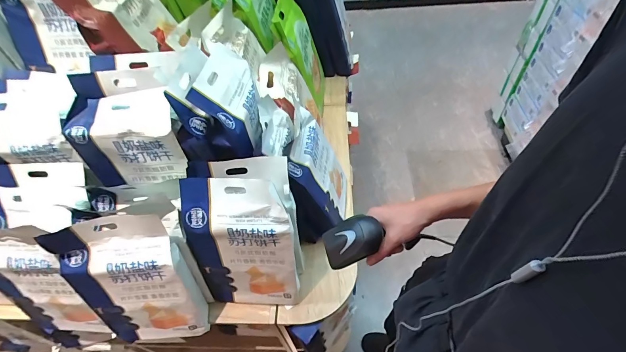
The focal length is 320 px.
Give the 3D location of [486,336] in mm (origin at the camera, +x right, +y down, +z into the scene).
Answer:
(152, 140, 277)

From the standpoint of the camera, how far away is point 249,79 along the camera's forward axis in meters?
0.693

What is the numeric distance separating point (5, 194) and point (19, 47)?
0.365 meters

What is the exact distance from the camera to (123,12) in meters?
0.735

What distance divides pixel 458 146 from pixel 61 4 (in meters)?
2.040

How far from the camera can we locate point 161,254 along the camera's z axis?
590 mm

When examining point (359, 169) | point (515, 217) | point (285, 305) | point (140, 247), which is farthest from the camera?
point (359, 169)

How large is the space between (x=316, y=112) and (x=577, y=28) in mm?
1302

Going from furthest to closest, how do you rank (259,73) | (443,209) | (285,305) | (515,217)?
(259,73)
(285,305)
(443,209)
(515,217)

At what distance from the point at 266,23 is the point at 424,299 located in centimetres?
92.7

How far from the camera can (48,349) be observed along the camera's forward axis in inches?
41.73

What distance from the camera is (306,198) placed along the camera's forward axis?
0.740 m

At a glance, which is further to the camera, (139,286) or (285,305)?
(285,305)

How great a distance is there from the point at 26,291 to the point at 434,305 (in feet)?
2.710

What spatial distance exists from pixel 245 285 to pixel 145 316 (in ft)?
0.730

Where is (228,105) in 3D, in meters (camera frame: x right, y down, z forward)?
(-0.167, -0.139, 0.622)

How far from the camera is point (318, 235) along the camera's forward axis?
0.871 metres

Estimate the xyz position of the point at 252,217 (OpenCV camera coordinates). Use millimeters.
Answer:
(-117, 79, 609)

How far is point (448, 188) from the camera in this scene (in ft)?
6.182

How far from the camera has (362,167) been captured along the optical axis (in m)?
1.903

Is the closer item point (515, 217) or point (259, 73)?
point (515, 217)

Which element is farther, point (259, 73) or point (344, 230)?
point (259, 73)

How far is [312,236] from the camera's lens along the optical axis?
86.2 cm
